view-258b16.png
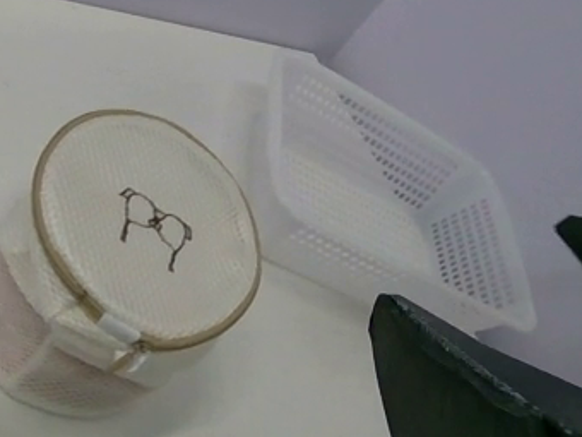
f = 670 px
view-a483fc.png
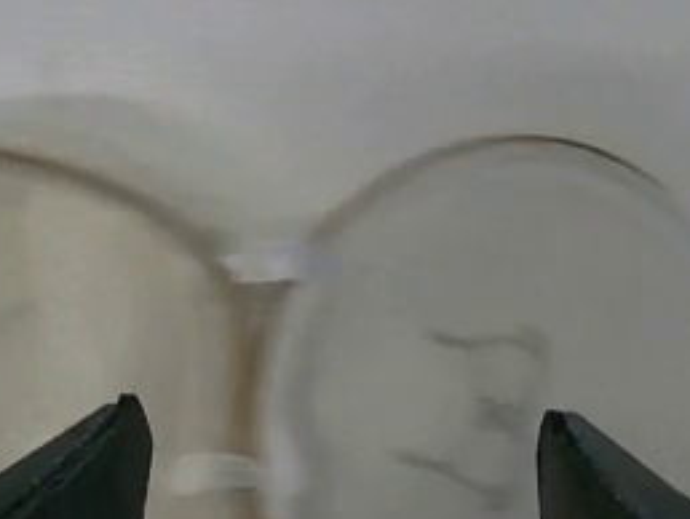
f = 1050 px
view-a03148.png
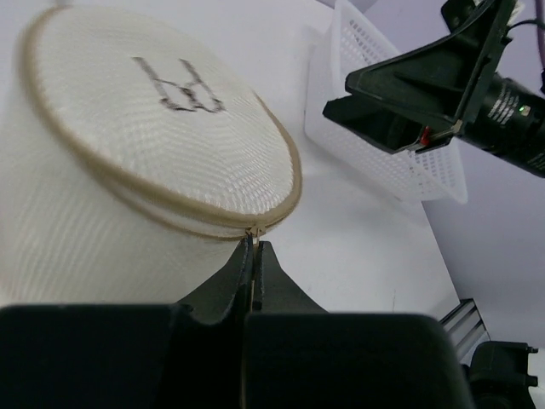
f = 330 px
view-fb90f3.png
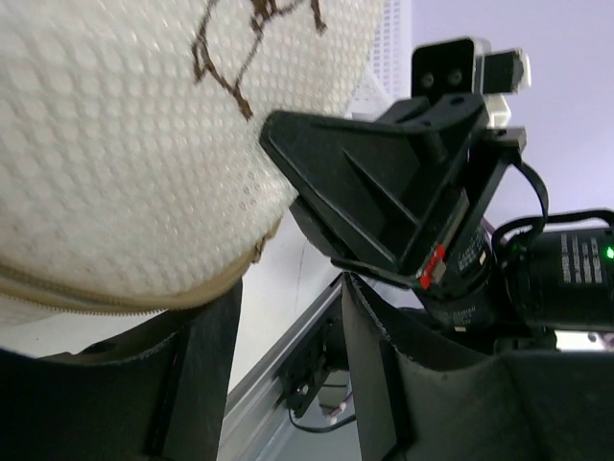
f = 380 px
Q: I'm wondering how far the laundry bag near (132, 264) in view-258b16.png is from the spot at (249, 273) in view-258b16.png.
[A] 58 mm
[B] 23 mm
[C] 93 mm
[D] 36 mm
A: C
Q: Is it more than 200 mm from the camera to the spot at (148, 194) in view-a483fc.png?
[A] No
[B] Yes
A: B
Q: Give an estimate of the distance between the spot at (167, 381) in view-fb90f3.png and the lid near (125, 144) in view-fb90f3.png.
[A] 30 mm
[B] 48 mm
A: B
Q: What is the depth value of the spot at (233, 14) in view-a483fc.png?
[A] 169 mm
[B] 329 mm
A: B
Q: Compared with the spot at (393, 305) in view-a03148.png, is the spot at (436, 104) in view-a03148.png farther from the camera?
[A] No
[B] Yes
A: A
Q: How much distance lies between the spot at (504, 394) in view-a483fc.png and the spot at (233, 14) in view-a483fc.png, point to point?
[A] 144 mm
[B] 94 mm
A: A
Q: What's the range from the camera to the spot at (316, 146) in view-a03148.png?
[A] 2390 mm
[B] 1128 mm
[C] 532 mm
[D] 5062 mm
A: C
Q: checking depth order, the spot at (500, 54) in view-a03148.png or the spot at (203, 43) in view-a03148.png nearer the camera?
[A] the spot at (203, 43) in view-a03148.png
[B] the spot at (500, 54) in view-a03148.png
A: B
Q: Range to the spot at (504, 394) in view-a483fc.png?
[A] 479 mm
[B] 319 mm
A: B
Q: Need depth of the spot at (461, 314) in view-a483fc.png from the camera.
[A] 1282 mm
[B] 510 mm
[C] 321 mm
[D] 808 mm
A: C
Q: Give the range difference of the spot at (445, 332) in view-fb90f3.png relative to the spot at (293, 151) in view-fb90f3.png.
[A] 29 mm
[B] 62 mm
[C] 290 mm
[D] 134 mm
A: D
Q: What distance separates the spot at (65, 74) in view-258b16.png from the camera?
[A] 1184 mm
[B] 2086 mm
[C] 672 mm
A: C
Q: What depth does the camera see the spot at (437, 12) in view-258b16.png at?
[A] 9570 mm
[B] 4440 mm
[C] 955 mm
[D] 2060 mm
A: C
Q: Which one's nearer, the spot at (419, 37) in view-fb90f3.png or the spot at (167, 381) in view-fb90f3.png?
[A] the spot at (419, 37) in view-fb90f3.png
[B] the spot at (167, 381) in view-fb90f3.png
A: B
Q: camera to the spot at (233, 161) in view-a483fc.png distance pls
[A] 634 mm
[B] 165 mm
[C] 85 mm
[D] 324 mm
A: D
